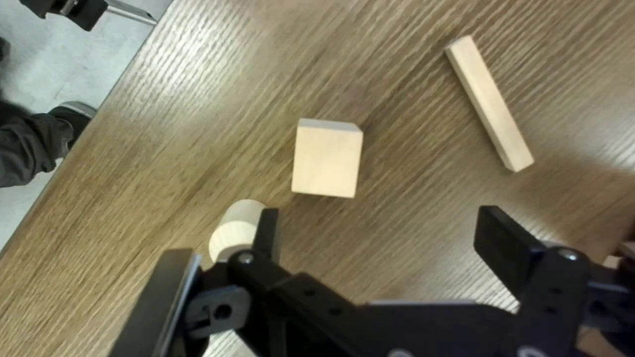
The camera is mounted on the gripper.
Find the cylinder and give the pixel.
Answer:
(235, 231)
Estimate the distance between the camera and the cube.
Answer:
Approximately 165 millimetres.
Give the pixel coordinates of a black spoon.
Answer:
This image doesn't seem to have a black spoon in it.
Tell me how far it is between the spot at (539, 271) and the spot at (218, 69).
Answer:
Around 160 millimetres.
